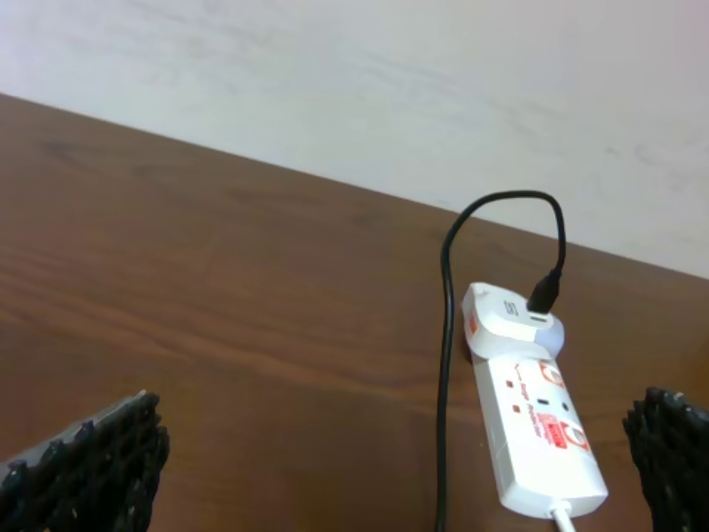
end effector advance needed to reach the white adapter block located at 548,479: 5.0 inches
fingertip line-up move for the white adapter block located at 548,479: Right by 3.7 inches; down by 6.2 inches
